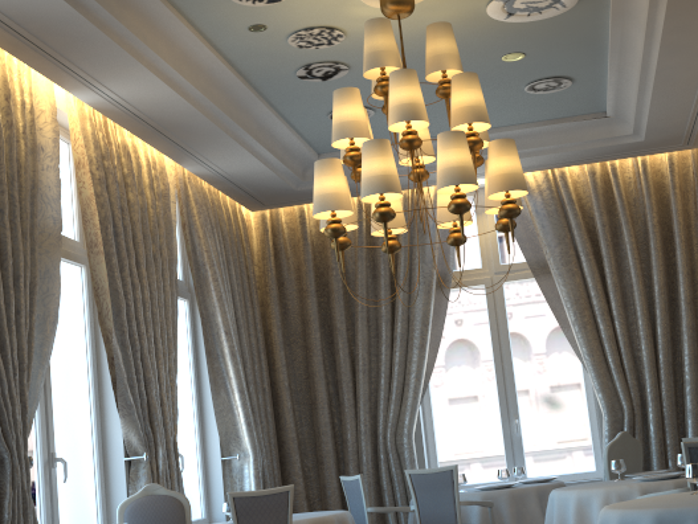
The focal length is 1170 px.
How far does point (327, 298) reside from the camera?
1292 centimetres

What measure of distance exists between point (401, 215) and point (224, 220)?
4.13 meters

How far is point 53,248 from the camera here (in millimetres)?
8183

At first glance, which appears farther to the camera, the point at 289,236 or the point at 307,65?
the point at 289,236

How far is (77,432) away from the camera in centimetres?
933

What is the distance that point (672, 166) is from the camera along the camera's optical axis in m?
12.2

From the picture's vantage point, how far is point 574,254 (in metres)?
12.2

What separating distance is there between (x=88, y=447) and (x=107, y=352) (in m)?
0.81

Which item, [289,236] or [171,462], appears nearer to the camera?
[171,462]

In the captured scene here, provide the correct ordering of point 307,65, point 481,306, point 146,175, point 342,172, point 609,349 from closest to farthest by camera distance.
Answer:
point 342,172
point 307,65
point 146,175
point 609,349
point 481,306

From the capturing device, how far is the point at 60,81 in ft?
27.3

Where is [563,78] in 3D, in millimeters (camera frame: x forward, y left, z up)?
(10205, -1880, 1607)

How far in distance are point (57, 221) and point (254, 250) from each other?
5.01 metres

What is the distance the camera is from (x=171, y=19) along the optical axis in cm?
794

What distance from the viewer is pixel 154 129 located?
31.7 feet

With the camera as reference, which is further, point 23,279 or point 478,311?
point 478,311

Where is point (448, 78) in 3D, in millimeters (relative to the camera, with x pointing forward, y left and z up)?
(7733, -657, 1211)

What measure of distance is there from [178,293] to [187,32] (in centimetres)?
293

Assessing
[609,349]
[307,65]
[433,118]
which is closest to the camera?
[307,65]

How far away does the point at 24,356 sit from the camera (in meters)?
7.39

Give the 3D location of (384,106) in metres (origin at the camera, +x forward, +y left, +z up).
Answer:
(7.57, -0.23, 1.00)

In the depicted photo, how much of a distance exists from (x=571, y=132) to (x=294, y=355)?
12.7 feet

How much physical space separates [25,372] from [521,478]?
21.5ft
